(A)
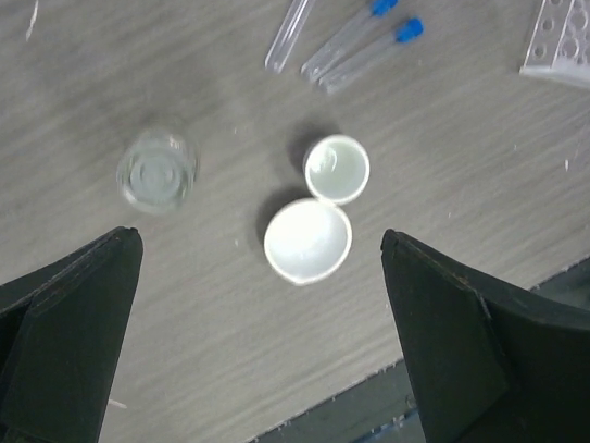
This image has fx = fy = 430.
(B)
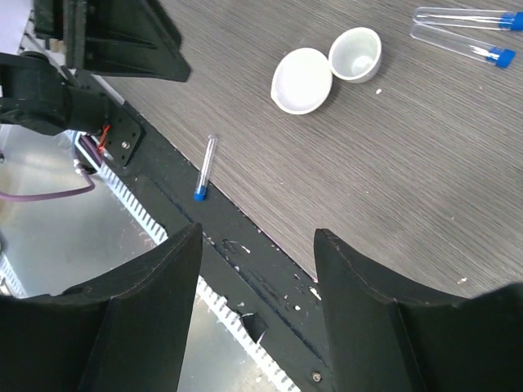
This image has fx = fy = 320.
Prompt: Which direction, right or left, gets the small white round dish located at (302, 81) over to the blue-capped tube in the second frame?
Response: right

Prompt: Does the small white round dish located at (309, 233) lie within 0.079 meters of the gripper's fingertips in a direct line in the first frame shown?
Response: no

